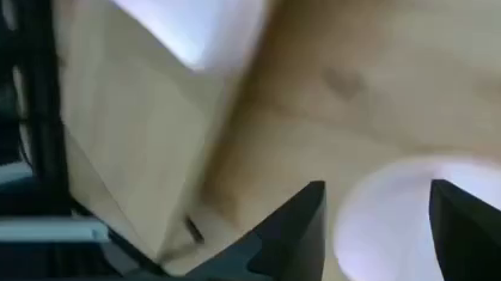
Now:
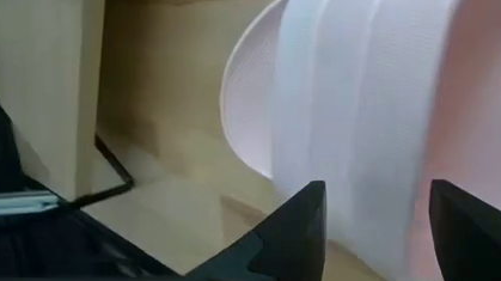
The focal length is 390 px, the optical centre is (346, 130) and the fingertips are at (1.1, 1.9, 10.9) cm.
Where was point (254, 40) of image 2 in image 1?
[371, 186]
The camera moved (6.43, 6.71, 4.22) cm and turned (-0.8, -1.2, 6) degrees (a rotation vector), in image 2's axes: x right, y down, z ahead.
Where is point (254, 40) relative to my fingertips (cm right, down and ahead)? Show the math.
Same point in image 1: (371, 186)
Lens distortion: small
Corrected for the turn = (371, 186) rotated by (0.8, 1.2, -6) degrees = (385, 177)
Disparity in y = 177 - 40 = 137 px
Pixels from centre = 177 - 130 = 47 px
Depth = (focal length × move down - pixels from centre × move ahead) / disparity = (390 × 6.71 - 47 × 4.22) / 137 = (2616.9 - 198.34) / 137 = 2418.56 / 137 = 17.7 cm
Right of the camera = (x - centre x) × depth / focal length = (254 - 346) × 17.7 / 390 = -4.2 cm
Down from the camera = (y - centre y) × depth / focal length = (40 - 130) × 17.7 / 390 = -4.1 cm
From the fingertips = (right, down, depth) - fingertips = (-4.2, -4.1, 17.7) - (1.1, 1.9, 10.9) = (-5.3, -6.0, 6.8) cm
Between the fingers? no
